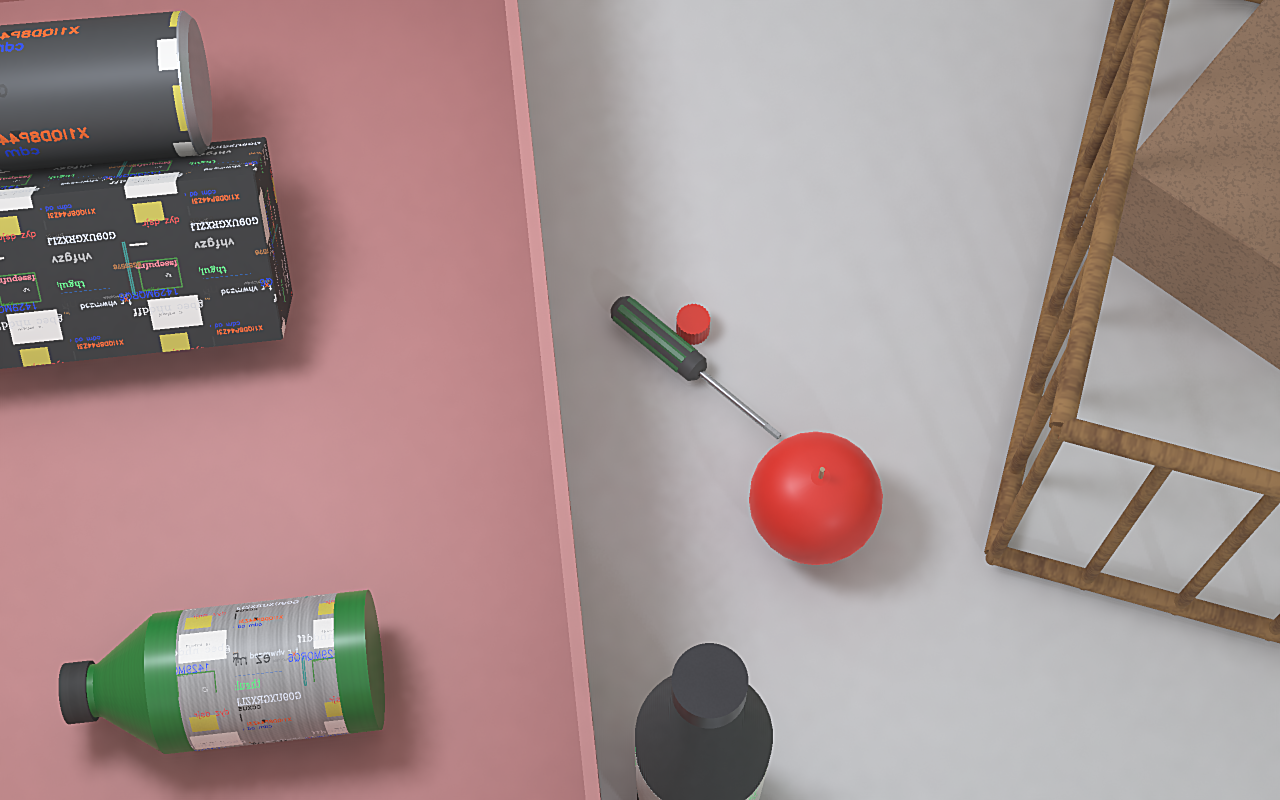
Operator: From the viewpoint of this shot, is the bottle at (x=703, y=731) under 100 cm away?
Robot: yes
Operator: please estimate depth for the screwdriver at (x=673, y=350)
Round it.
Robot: It's roughly 103 cm from the lens.
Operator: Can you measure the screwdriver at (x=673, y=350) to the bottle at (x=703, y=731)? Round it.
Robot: Just about 32 cm.
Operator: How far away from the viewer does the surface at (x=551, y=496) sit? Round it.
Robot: The surface at (x=551, y=496) sits about 101 cm away.
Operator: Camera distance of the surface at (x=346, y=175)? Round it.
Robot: 109 cm, roughly.
